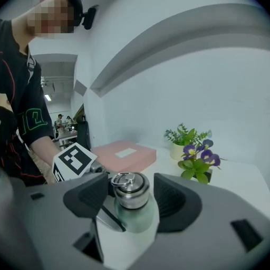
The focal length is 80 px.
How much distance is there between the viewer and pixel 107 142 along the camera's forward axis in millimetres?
1217

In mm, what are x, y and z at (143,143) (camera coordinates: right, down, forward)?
(71, 70, 679)

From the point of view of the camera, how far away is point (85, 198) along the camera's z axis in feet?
0.18

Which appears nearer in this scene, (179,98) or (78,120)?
(179,98)

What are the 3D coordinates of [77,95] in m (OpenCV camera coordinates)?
(-1.731, -1.212, 1.893)

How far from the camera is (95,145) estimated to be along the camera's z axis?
117.3 centimetres

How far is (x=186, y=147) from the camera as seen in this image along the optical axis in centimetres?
19.6

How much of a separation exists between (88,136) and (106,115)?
589mm

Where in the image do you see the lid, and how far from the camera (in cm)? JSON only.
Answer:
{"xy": [130, 189], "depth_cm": 8.7}

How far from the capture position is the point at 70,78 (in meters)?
2.16

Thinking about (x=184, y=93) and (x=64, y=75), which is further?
(x=64, y=75)

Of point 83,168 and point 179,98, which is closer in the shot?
point 83,168

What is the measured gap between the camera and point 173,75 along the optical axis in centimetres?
37.9

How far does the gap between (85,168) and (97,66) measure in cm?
102.0

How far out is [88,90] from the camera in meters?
0.93

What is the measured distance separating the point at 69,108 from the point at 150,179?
4936 millimetres

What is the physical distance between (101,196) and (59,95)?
510.7cm

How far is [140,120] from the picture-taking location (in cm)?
64.0
